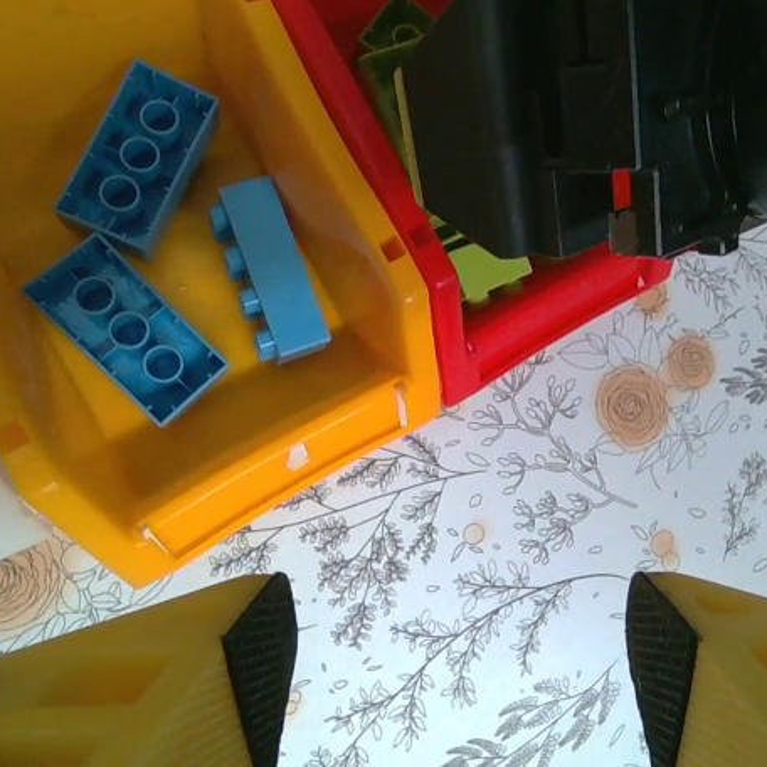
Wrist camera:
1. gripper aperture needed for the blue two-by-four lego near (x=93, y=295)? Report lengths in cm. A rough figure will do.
About 3 cm across.
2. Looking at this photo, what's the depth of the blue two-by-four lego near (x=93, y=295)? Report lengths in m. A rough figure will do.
The depth is 0.22 m.
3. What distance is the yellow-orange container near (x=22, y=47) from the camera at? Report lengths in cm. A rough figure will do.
About 20 cm.
